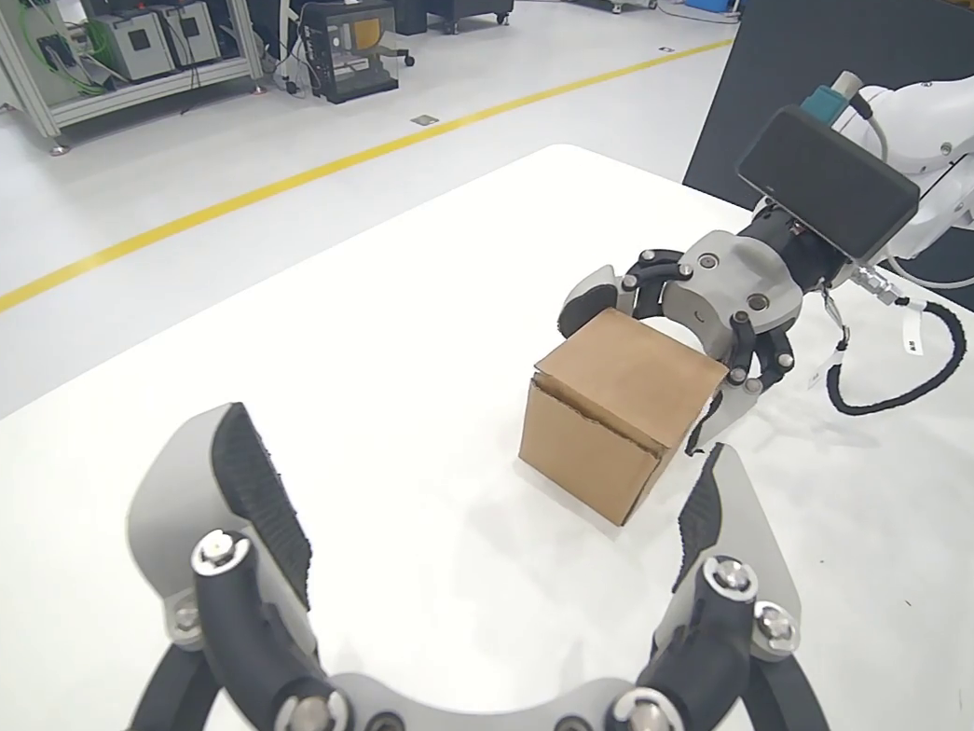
[request] Is the breadth of the brown cardboard carton at (615, 400) smaller than 5 centimeters? Return a boolean.
[reply] false
[request] Please tell me the depth of the brown cardboard carton at (615, 400) as seen from the camera.
[reply] roughly 23 centimeters
